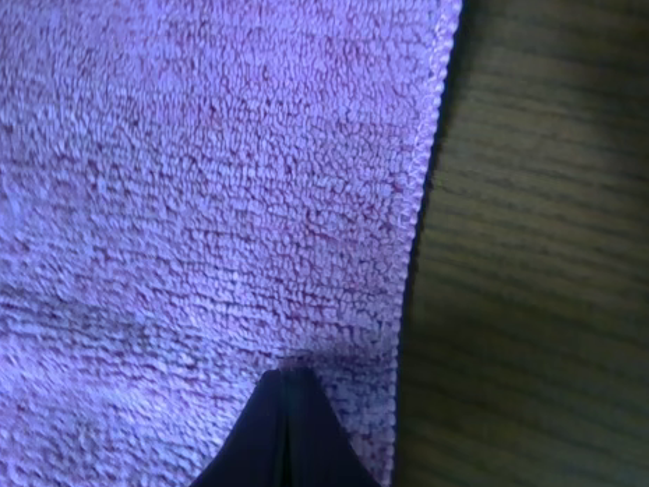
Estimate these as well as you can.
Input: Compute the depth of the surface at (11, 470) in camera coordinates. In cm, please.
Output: Approximately 10 cm
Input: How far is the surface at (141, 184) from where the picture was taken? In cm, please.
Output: Approximately 10 cm
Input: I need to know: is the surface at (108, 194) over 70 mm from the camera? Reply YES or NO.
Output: YES
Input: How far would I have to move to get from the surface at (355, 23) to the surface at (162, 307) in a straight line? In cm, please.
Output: Approximately 7 cm
